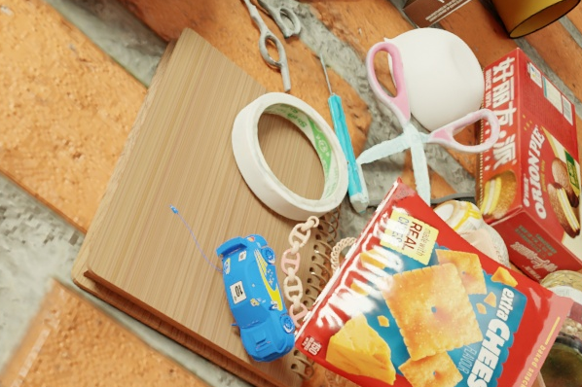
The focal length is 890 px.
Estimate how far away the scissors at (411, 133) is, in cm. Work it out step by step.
Edge pixels: (429, 28), (429, 204)
Physical size parallel to the image plane ≈ 15.8 cm
Size in the image = 204 − 28 = 176 px
Depth = focal length × physical size ÷ size in the image = 890 × 15.8 ÷ 176 = 79.9 cm
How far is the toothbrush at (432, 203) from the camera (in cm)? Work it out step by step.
Edge pixels: (369, 207), (474, 195)
Physical size parallel to the image plane ≈ 9.3 cm
Size in the image = √((474 − 369)² + (207 − 195)²) = 106 px
Depth = focal length × physical size ÷ size in the image = 890 × 9.3 ÷ 106 = 78.1 cm
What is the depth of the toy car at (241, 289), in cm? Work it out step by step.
Edge pixels: (173, 206), (256, 361)
Physical size parallel to the image plane ≈ 10.2 cm
Size in the image = √((256 − 173)² + (361 − 206)²) = 176 px
Depth = focal length × physical size ÷ size in the image = 890 × 10.2 ÷ 176 = 51.6 cm
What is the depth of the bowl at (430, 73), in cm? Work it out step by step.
Edge pixels: (418, 28), (448, 123)
Physical size parallel to the image plane ≈ 9.9 cm
Size in the image = √((448 − 418)² + (123 − 28)²) = 100 px
Depth = focal length × physical size ÷ size in the image = 890 × 9.9 ÷ 100 = 88.1 cm
